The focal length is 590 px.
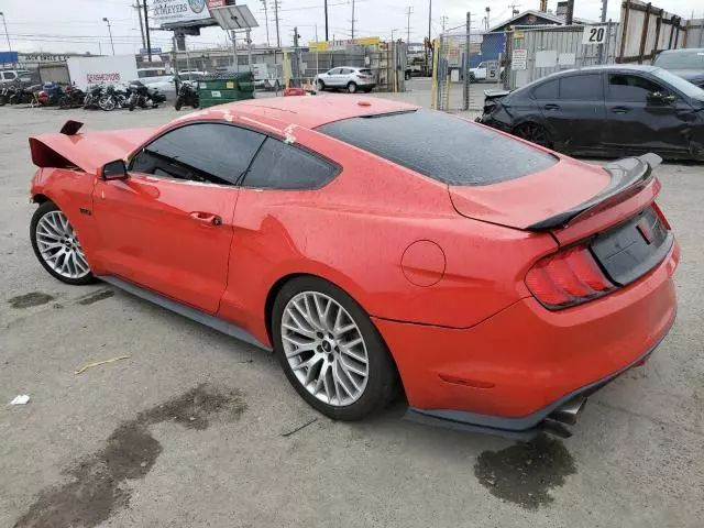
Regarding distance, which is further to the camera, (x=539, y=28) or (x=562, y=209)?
(x=539, y=28)

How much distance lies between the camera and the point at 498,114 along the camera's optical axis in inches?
381

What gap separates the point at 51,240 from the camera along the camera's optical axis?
4.70 m

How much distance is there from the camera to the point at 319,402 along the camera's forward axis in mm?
2846

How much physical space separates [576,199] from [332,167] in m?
1.09

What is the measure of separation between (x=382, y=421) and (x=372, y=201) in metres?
1.07

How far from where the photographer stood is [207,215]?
3115 mm

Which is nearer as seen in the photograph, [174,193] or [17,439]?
[17,439]

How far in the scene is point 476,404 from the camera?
228cm

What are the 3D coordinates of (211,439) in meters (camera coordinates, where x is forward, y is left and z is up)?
(2.74, 0.66, -0.82)

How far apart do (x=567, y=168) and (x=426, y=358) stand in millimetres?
1331

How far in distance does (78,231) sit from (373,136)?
252 centimetres

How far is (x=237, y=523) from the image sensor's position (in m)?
2.24

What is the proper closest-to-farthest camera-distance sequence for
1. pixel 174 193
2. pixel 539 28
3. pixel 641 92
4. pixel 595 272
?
pixel 595 272, pixel 174 193, pixel 641 92, pixel 539 28

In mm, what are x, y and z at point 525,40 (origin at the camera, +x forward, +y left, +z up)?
(18688, -5528, 7142)

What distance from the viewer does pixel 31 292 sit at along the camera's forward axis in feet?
15.1

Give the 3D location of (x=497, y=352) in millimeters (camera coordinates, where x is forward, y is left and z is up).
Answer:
(2174, -541, -329)

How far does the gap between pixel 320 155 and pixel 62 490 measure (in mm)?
1830

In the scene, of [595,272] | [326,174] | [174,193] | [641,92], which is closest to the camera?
[595,272]

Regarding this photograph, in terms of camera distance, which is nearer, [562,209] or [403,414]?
[562,209]

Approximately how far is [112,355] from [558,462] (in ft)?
8.43

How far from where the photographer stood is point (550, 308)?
2.10 meters

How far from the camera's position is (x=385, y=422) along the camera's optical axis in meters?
2.80
